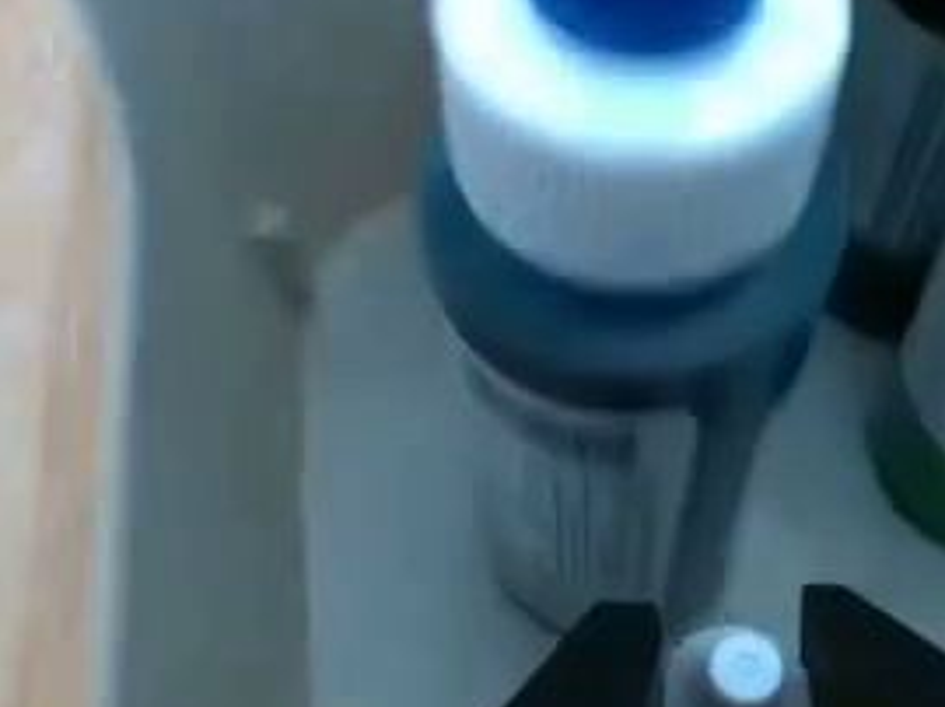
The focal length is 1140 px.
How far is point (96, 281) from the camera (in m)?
0.178
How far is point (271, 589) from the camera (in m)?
0.140
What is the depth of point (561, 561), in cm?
12.0
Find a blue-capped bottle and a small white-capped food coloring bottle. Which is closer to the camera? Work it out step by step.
Blue-capped bottle: pixel (638, 12), depth ≈ 6.6 cm
Small white-capped food coloring bottle: pixel (722, 701), depth ≈ 9.4 cm
Comparison: 6.6 < 9.4
Closer: blue-capped bottle
